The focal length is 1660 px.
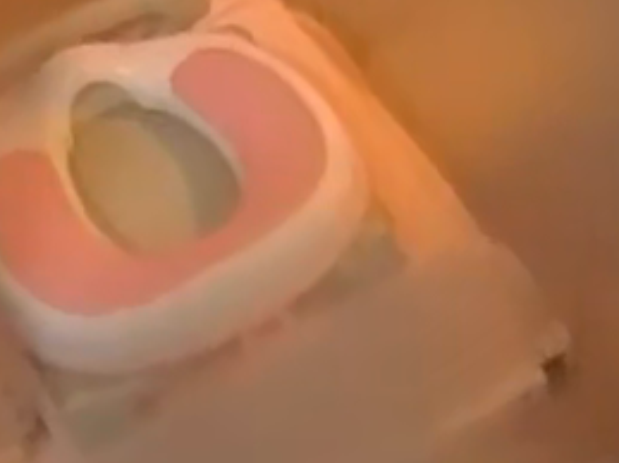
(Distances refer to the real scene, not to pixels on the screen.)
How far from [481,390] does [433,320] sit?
0.229 ft

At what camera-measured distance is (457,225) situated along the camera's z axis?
4.478ft

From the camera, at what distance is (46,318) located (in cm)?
118.5

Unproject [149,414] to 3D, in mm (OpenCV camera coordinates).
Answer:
(-116, 134, 1248)

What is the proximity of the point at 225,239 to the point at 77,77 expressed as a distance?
0.218m

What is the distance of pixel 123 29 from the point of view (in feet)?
4.425

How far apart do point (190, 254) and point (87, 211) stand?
0.105m

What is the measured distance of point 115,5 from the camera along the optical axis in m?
1.350

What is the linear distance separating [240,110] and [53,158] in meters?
0.156

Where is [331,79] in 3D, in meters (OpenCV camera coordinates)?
(0.018, -0.125, 1.372)

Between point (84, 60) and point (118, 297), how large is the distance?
21.2cm

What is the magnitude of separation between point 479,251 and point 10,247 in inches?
14.53

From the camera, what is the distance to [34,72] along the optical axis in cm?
133.1

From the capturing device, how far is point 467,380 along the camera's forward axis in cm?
135.3

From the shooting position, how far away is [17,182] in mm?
1311

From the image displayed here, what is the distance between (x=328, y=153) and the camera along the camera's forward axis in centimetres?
117.7

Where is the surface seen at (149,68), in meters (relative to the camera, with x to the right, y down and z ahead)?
(-0.124, -0.128, 1.315)

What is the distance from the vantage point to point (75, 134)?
1315 mm
